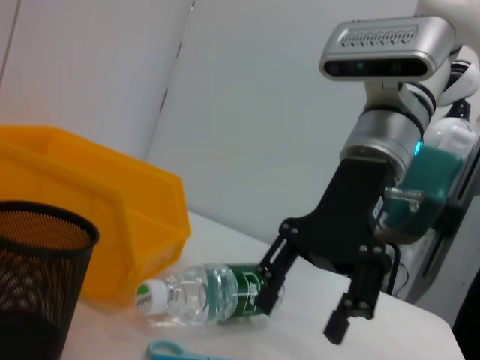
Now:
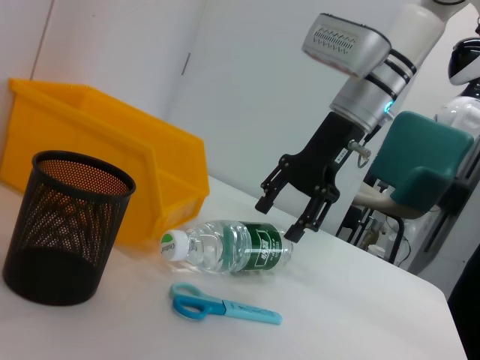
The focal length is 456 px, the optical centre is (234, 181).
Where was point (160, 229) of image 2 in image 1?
[134, 278]
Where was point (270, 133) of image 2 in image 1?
[254, 165]
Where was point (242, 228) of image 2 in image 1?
[227, 271]
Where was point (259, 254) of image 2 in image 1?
[248, 299]
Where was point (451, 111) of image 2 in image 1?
[436, 133]
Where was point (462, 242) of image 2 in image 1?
[460, 265]
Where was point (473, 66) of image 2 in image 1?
[455, 87]
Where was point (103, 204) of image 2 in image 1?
[60, 260]
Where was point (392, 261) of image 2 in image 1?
[391, 289]
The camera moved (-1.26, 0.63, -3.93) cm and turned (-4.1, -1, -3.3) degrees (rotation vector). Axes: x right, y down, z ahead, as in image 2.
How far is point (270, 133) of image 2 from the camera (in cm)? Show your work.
Same point in image 1: (254, 165)
Lens distortion: small
With the camera's turn undone = (254, 165) rotated by (4.1, 1, 3.3) degrees = (264, 134)
Shift in x = 264 - 270 = -6 px, too small to triangulate
Depth by eye ≈ 87.7 cm
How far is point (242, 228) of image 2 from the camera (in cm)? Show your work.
Same point in image 1: (227, 271)
Lens distortion: small
With the camera's turn undone = (227, 271) rotated by (4.1, 1, 3.3) degrees = (231, 237)
Shift in x = 231 - 242 = -11 px
Pixels from centre = 231 - 234 = -3 px
Depth = (focal length * move right - pixels from centre * move ahead) / shift = (456 * (-1.26) - (-3) * (-3.93)) / (-11) = (-574.56 - 11.79) / (-11) = -586.35 / (-11) = 53.3 cm
